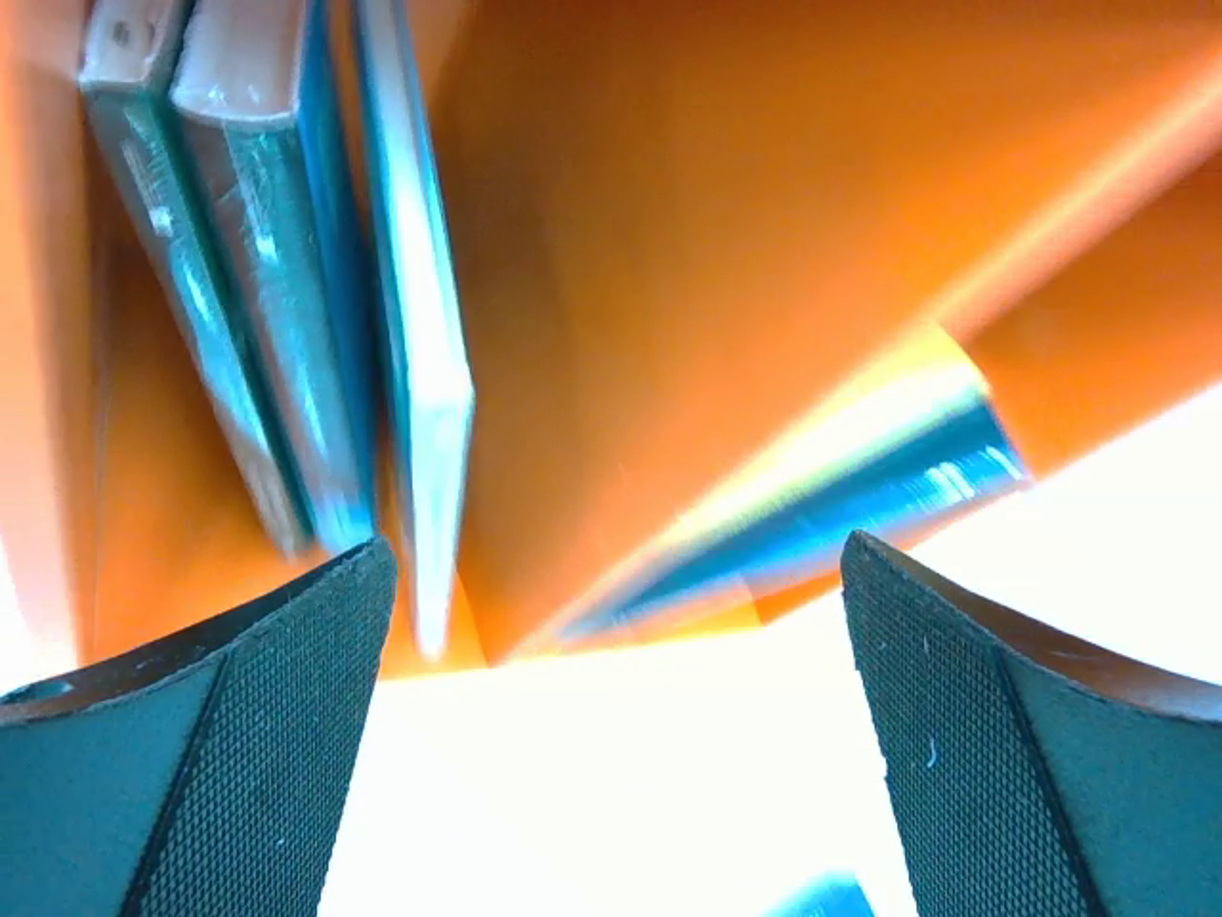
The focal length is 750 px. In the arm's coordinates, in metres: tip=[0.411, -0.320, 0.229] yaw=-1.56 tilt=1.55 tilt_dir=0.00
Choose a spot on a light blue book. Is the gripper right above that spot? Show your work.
Light blue book: at (430, 386)
Going straight down, the gripper lands at: (343, 797)
Error right in the image ≈ -0.041 m (as if seen from straight overhead; perspective puts the point's pixel right of the landing spot)
Error up in the image ≈ 0.032 m
Image right, in the arm's axes = (cos(yaw), sin(yaw)) = (cos(-1.56), sin(-1.56)) = (0.011, -1.000)
Image up, in the arm's axes = (-sin(yaw), cos(yaw)) = (1.000, 0.011)
Move = error right * image right + error up * image up = -0.041 * (0.011, -1.000) + 0.032 * (1.000, 0.011) = (0.032, 0.041) m
New position = tip + move = (0.411, -0.320) + (0.032, 0.041) = (0.443, -0.279) m
Length of the move = sqrt(0.032^2 + 0.041^2) = 0.052 m
Lined up (within 0.02 m)? 0.052 >= 0.02, so no
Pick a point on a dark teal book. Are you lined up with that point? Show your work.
Dark teal book: at (252, 94)
Going straight down, the gripper lands at: (343, 797)
Error right in the image ≈ -0.093 m
Error up in the image ≈ 0.078 m
Image right, in the arm's axes = (cos(yaw), sin(yaw)) = (cos(-1.56), sin(-1.56)) = (0.011, -1.000)
Image up, in the arm's axes = (-sin(yaw), cos(yaw)) = (1.000, 0.011)
Move = error right * image right + error up * image up = -0.093 * (0.011, -1.000) + 0.078 * (1.000, 0.011) = (0.077, 0.094) m
New position = tip + move = (0.411, -0.320) + (0.077, 0.094) = (0.488, -0.226) m
Length of the move = sqrt(0.077^2 + 0.094^2) = 0.122 m
Lined up (within 0.02 m)? 0.122 >= 0.02, so no
